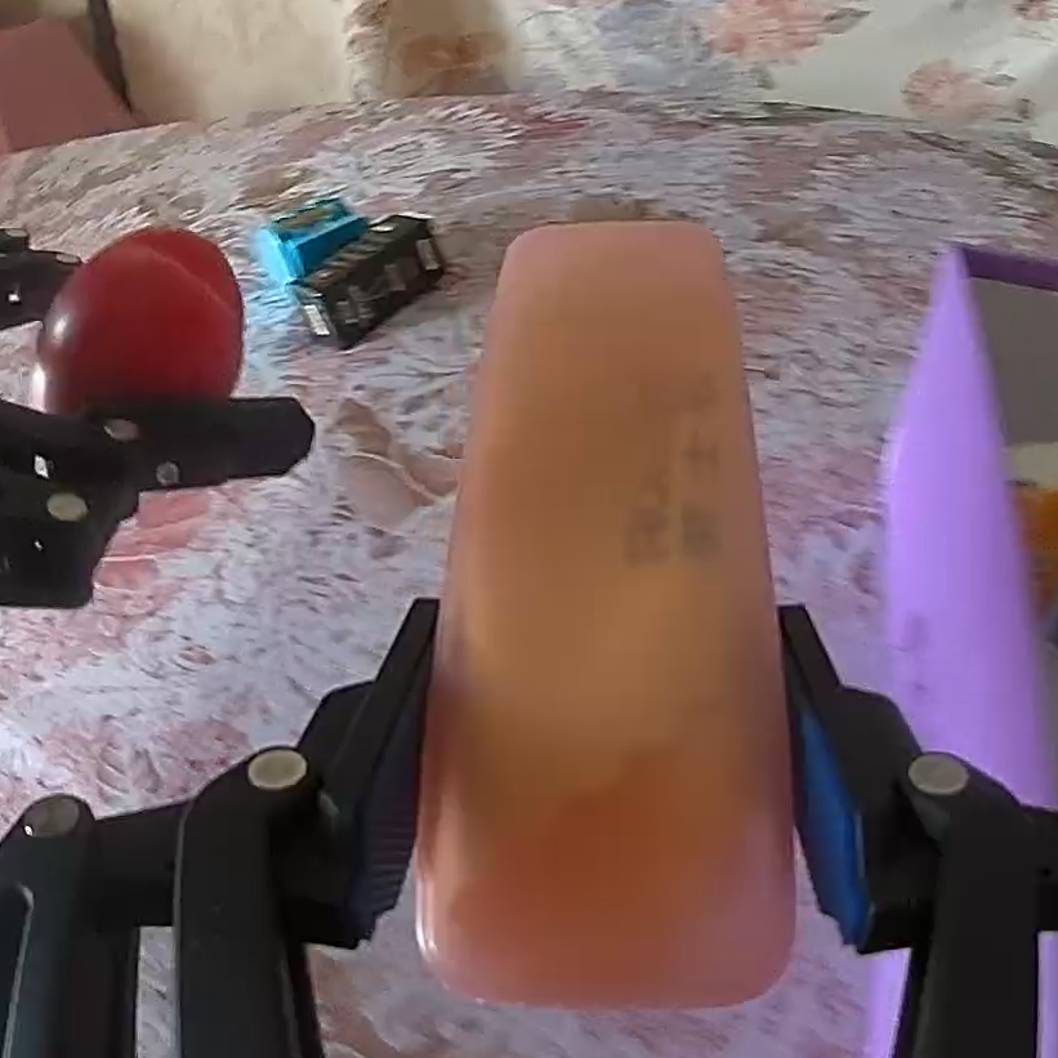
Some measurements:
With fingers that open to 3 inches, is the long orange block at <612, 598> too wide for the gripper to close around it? No
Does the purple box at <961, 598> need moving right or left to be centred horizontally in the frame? Left
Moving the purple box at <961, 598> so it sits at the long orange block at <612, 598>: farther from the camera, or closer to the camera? Closer
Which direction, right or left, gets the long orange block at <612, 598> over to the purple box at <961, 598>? Right
